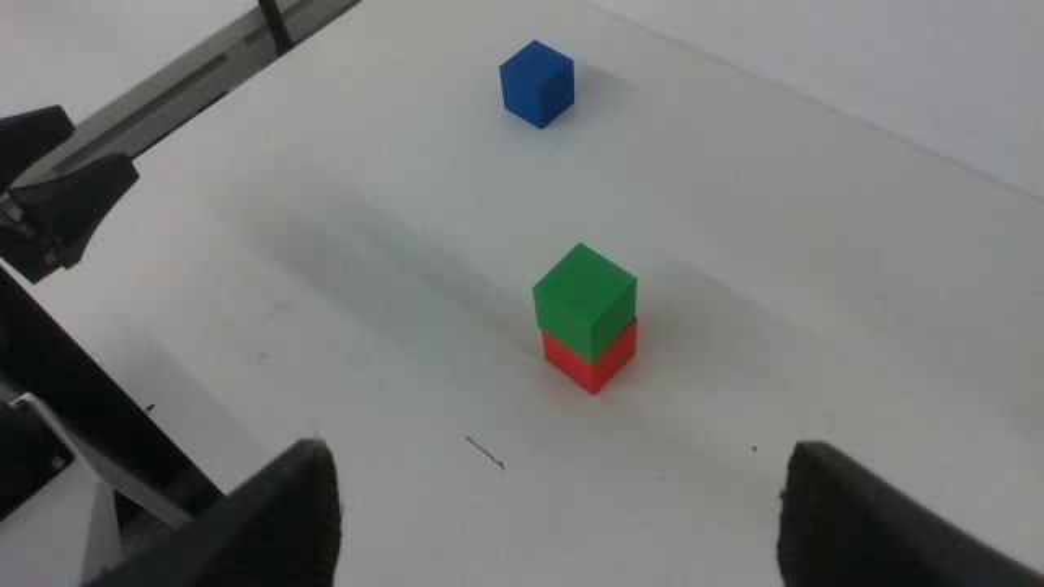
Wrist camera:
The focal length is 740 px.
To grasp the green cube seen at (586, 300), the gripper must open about 64 mm.
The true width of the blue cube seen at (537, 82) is 74 mm.
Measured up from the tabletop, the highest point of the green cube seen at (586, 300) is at 99 mm.
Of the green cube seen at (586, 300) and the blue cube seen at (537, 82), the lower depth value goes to the green cube.
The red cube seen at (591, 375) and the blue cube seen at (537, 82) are 297 mm apart.
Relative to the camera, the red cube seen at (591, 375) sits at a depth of 518 mm.
